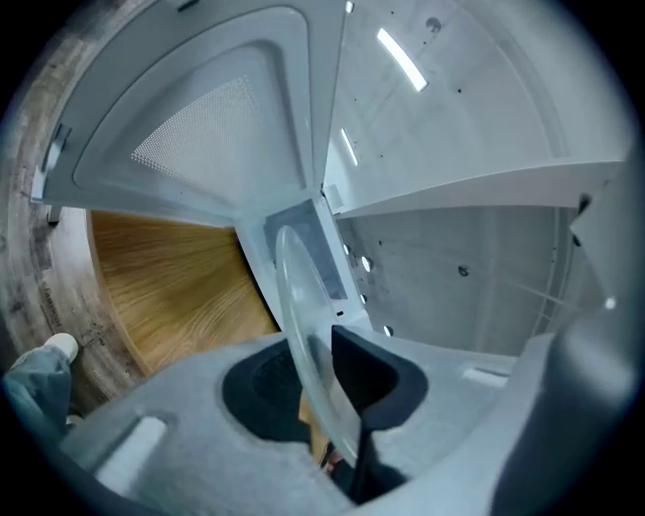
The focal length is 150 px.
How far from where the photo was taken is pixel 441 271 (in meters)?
2.537

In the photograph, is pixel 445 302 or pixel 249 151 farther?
pixel 445 302

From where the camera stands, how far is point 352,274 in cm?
38.5

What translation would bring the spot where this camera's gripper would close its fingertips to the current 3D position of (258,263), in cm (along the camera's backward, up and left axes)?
(-25.0, 3.3, 16.3)

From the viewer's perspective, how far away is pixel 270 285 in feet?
1.224

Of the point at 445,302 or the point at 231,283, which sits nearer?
the point at 231,283

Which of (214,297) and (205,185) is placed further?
(214,297)

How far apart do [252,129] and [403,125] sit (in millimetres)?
3860

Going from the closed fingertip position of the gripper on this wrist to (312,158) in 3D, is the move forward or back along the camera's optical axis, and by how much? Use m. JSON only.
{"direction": "forward", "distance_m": 0.082}

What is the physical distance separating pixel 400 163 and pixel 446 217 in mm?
1732

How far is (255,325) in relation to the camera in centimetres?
31.2

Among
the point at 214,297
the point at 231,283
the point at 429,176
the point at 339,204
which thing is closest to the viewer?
the point at 214,297

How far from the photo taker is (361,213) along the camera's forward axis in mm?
3352

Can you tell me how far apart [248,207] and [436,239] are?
316.7 centimetres

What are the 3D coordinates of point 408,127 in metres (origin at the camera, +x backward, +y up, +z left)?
(-2.281, 2.595, -1.766)

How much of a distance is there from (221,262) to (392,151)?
13.630 feet

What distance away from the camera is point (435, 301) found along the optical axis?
2903mm

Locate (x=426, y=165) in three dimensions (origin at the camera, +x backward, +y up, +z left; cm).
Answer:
(-235.1, 174.2, -204.5)

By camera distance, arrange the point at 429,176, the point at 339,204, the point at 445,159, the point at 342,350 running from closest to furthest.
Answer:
the point at 342,350
the point at 445,159
the point at 429,176
the point at 339,204

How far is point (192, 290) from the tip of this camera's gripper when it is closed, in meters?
0.209

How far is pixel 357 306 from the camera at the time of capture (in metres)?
0.397

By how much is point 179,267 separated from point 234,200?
0.137 metres

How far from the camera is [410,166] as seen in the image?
8.950 ft

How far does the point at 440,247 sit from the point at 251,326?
10.439ft

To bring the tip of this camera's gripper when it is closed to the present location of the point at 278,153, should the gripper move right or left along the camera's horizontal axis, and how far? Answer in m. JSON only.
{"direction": "left", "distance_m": 0.060}

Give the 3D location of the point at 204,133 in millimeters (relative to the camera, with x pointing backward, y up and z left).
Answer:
(-84, 98, 95)

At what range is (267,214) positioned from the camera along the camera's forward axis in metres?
0.363
